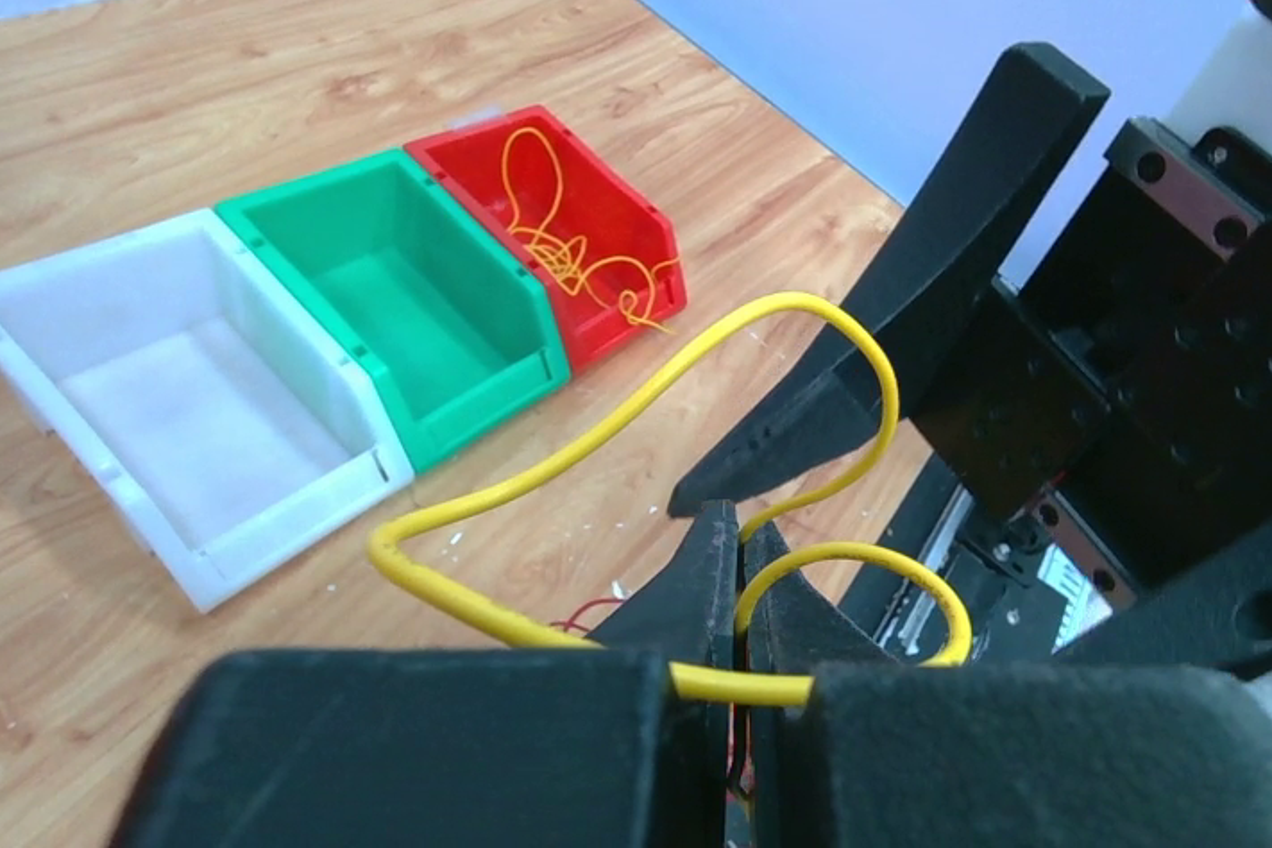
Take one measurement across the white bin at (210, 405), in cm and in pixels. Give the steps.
True span ≈ 18.8 cm
Edges: (74, 248), (321, 538)
Span in pixels = √((321 - 74)² + (538 - 248)²) = 381 px
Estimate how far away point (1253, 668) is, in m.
0.126
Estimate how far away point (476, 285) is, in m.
0.509
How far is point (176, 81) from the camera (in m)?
0.557
